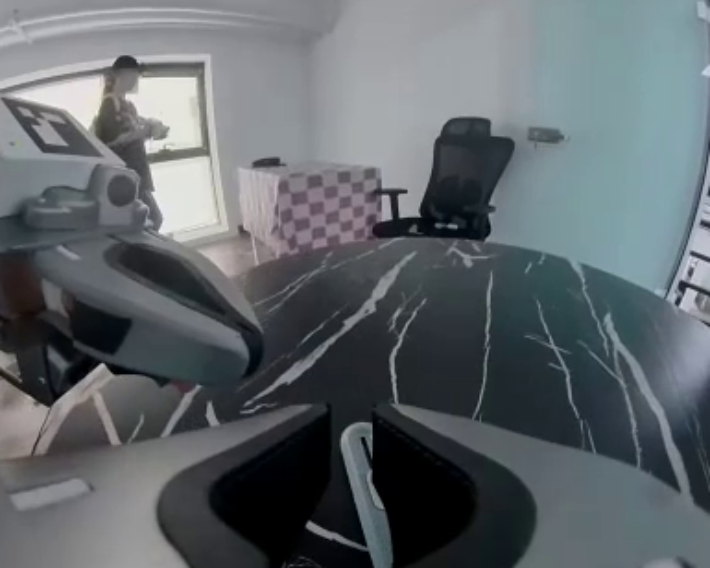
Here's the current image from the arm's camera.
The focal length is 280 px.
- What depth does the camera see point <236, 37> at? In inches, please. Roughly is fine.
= 79
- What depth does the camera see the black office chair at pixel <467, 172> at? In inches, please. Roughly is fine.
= 60
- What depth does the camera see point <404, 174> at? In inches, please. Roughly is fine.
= 81
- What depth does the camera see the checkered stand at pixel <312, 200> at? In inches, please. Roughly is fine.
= 55
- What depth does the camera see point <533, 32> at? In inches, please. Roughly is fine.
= 40
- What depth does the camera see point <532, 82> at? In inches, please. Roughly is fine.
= 45
